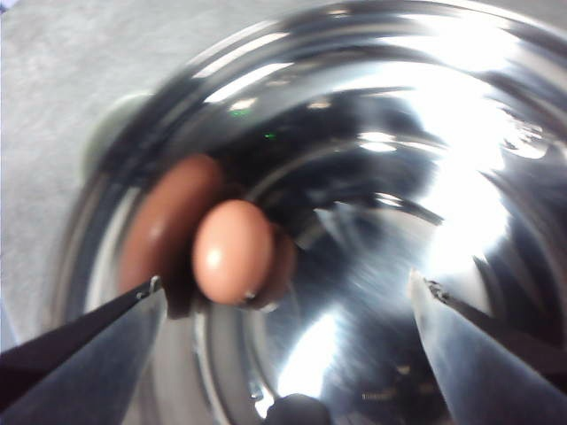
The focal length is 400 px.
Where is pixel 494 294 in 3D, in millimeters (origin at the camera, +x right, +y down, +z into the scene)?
(110, 45, 216)

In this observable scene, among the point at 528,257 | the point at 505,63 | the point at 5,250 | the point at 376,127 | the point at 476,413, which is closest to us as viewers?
the point at 476,413

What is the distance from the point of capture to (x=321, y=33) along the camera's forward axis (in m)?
0.191

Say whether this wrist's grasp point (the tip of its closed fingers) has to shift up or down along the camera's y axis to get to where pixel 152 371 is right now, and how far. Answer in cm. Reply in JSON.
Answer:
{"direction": "down", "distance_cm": 5.0}

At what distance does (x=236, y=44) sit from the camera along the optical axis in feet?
0.648

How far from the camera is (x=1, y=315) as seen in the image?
359mm

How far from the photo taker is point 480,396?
9.8 cm

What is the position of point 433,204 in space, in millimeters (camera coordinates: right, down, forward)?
(85, -4, 237)

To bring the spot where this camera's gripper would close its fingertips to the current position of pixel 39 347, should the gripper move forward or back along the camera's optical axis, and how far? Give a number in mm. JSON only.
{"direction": "back", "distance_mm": 39}

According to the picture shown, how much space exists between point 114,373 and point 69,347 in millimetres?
20

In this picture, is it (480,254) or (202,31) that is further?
(202,31)

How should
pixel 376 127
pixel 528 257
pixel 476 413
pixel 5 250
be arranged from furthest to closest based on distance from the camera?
pixel 5 250 → pixel 376 127 → pixel 528 257 → pixel 476 413

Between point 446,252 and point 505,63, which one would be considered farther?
point 446,252

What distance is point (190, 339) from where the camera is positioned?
0.221m

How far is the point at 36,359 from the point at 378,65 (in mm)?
177

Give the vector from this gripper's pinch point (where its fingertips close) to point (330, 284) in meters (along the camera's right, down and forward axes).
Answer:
(0.024, 0.017, 0.128)

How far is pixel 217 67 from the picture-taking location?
20.0cm

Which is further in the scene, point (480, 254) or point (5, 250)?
point (5, 250)

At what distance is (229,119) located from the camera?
0.215m

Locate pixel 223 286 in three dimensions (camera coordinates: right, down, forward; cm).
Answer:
(-3.5, 4.0, 21.1)

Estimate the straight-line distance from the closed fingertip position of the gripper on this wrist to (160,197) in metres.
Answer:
0.109

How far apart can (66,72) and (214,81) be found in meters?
0.337

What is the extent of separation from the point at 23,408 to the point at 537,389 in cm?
9.7

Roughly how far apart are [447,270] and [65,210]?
1.103 ft

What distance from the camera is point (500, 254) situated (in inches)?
8.38

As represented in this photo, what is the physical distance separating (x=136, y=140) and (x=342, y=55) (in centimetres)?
11.0

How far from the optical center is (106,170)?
0.646 ft
